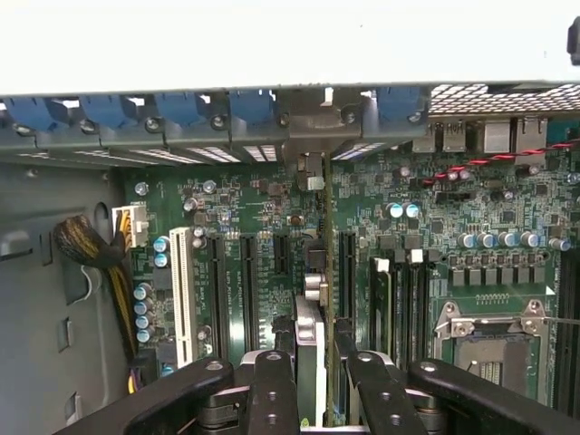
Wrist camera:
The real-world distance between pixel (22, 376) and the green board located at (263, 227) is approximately 13.5 cm.
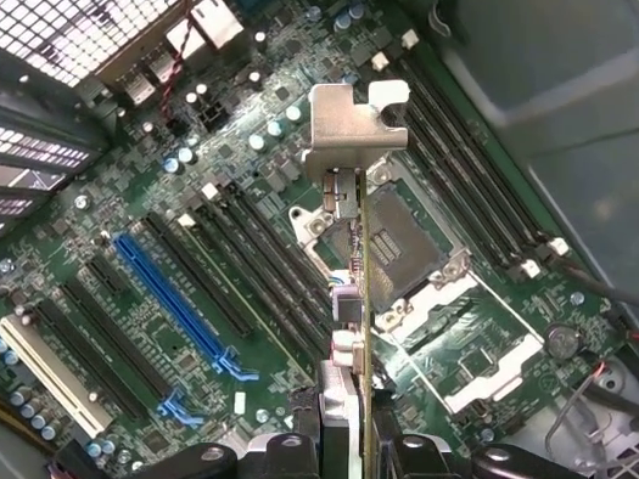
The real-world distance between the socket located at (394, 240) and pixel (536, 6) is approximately 13.5 cm.
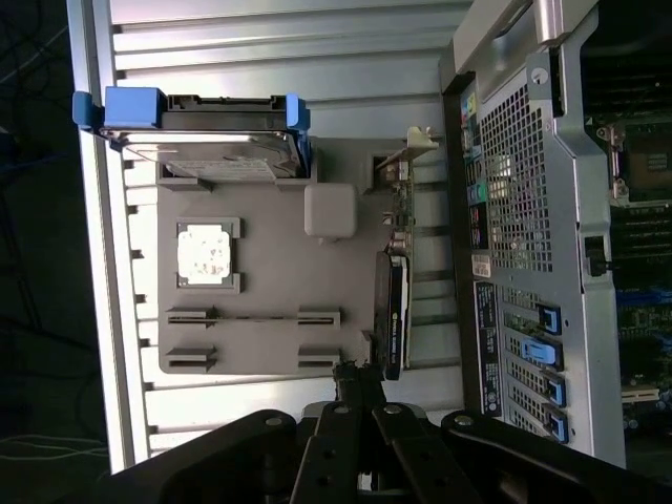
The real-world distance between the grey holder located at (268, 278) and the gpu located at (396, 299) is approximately 12.6 cm.
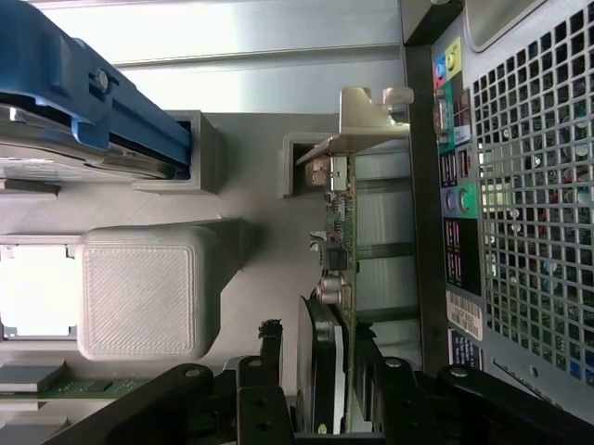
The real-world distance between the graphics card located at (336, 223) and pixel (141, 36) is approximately 16.7 cm.
